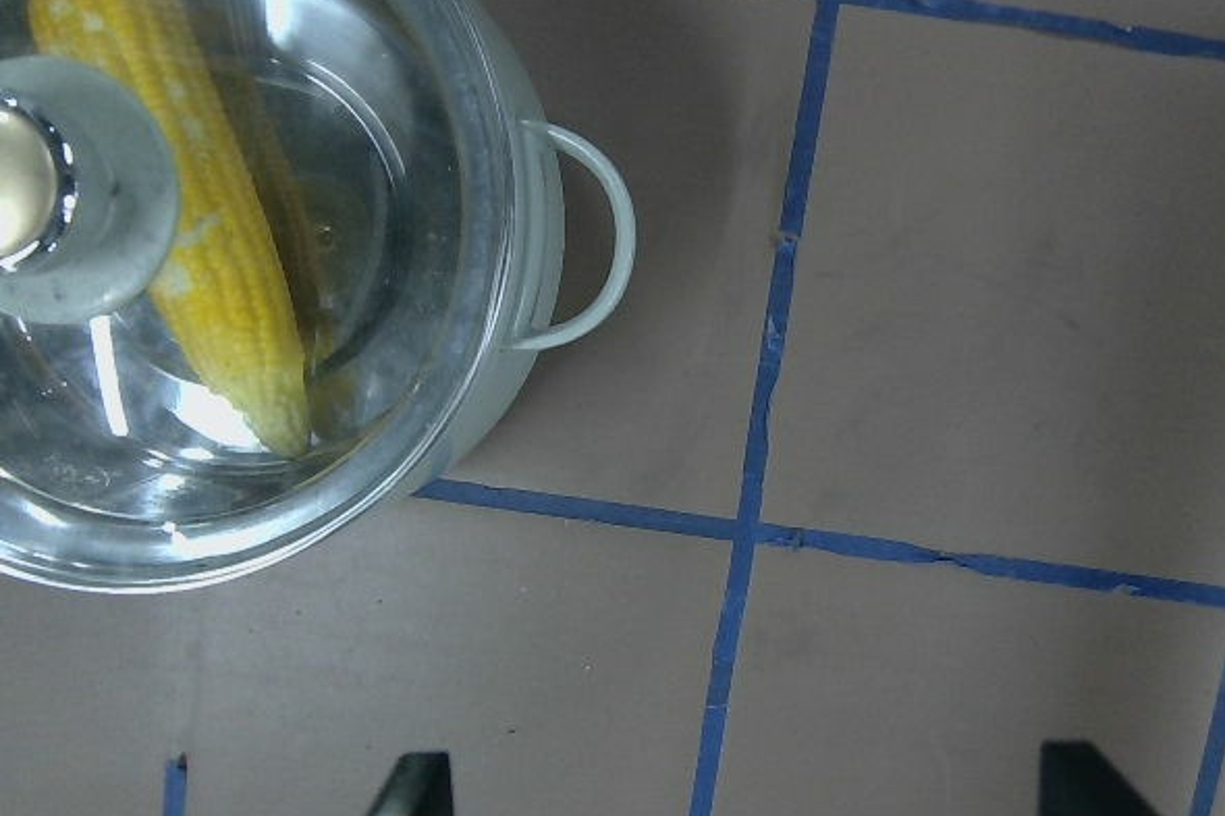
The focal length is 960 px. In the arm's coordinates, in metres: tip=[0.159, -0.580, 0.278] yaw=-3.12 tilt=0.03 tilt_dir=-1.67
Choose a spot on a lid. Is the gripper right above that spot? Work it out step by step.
Lid: at (331, 482)
Going straight down, the gripper lands at: (696, 511)
Error right in the picture ≈ -0.117 m
Error up in the picture ≈ 0.033 m
Picture right, in the arm's axes = (cos(yaw), sin(yaw)) = (cos(-3.12), sin(-3.12)) = (-1.000, -0.022)
Picture up, in the arm's axes = (-sin(yaw), cos(yaw)) = (0.022, -1.000)
Move = error right × picture right + error up × picture up = -0.117 × (-1.000, -0.022) + 0.033 × (0.022, -1.000) = (0.118, -0.030) m
Target = tip + move = (0.159, -0.580) + (0.118, -0.030) = (0.277, -0.610) m
Length of the move = √(0.118² + (-0.030)²) = 0.122 m
Lined up (within 0.02 m)? 0.122 ≥ 0.02, so no
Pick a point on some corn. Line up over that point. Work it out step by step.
Corn: at (206, 308)
Going straight down, the gripper lands at: (696, 511)
Error right in the picture ≈ -0.170 m
Error up in the picture ≈ 0.090 m
Picture right, in the arm's axes = (cos(yaw), sin(yaw)) = (cos(-3.12), sin(-3.12)) = (-1.000, -0.022)
Picture up, in the arm's axes = (-sin(yaw), cos(yaw)) = (0.022, -1.000)
Move = error right × picture right + error up × picture up = -0.170 × (-1.000, -0.022) + 0.090 × (0.022, -1.000) = (0.172, -0.086) m
Target = tip + move = (0.159, -0.580) + (0.172, -0.086) = (0.331, -0.666) m
Length of the move = √(0.172² + (-0.086)²) = 0.192 m
Lined up already (within 0.02 m)? 0.192 ≥ 0.02, so no
